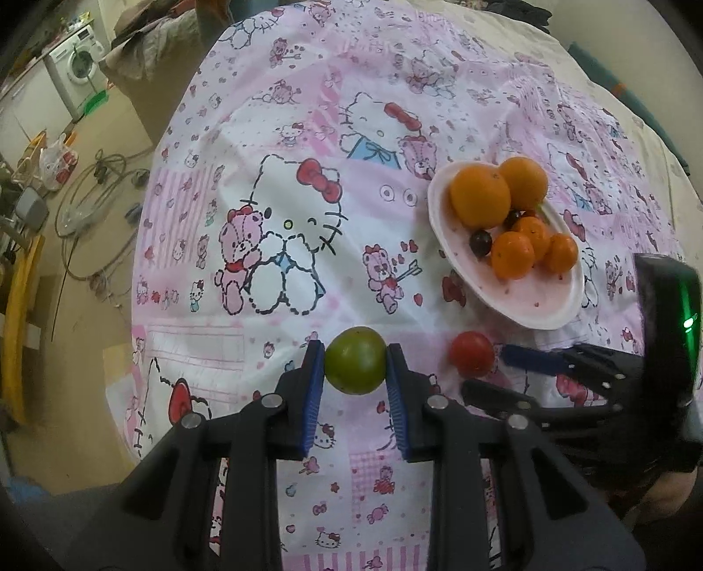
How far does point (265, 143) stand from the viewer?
8.46 inches

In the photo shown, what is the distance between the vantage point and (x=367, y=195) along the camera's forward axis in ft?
0.72

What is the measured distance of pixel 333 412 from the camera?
16.1 centimetres

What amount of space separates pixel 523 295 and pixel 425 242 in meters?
0.11

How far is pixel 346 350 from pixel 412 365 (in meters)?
0.09

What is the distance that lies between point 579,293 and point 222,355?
323mm

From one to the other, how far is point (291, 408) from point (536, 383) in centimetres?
22.4

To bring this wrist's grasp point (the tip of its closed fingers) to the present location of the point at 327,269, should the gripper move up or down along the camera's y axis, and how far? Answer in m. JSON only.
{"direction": "up", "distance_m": 0.044}

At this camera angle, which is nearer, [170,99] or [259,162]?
[259,162]

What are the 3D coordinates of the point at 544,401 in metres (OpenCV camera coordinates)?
(0.175, 0.109, 0.184)

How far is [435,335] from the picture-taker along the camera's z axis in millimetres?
197

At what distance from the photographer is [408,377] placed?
9.3cm

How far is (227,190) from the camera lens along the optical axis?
0.20 metres

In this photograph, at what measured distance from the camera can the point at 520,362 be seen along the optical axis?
181 mm

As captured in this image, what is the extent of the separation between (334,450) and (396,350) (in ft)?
0.30

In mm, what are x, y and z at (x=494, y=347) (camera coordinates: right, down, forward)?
(121, 56, 205)

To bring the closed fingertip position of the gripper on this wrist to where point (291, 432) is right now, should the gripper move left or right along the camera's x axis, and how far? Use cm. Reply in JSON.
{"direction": "left", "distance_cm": 1.8}

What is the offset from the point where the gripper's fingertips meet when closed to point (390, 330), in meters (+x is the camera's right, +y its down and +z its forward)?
(0.027, 0.000, 0.058)

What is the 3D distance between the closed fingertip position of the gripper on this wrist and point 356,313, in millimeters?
59

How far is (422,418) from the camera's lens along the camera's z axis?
7.4 centimetres

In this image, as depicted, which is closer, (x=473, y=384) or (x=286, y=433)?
(x=286, y=433)

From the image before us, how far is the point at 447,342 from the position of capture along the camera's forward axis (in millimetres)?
197

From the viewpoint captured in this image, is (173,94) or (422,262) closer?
(422,262)

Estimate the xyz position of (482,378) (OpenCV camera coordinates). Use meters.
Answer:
(0.106, 0.079, 0.194)

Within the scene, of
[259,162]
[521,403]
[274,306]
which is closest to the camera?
[521,403]

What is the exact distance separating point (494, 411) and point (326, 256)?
15.4 centimetres

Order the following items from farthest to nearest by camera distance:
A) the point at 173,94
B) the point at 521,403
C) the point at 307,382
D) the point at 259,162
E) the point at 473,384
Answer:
the point at 173,94 > the point at 259,162 > the point at 473,384 > the point at 521,403 > the point at 307,382
